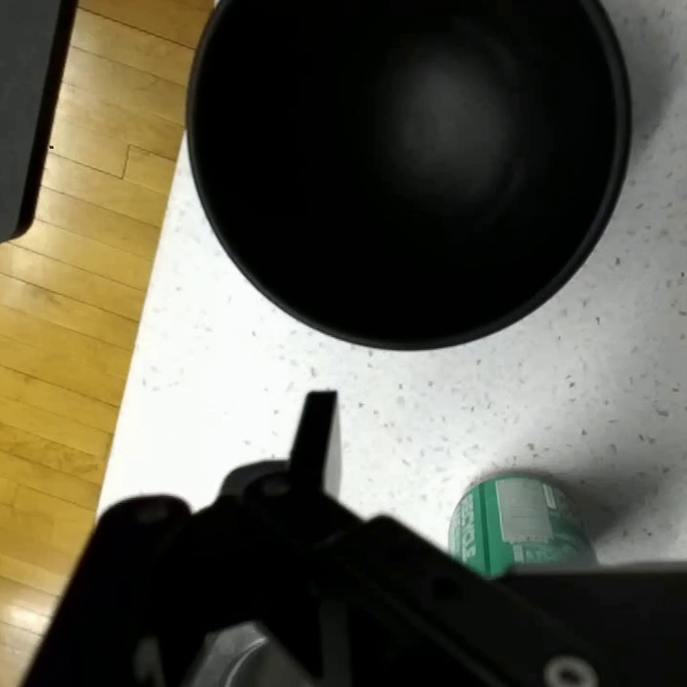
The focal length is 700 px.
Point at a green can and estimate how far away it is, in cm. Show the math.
Position in the image: (520, 524)
Opposite edges: (448, 529), (579, 516)
Span in pixels = √((579 - 448)² + (529 - 516)²) = 132 px
Real span ≈ 5.0 cm
Distance = focal length × real span / span in pixels = 700 × 5.0 / 132 = 26.5 cm
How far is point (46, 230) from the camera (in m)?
1.204
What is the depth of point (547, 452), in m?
0.283
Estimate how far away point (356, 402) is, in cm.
28.4
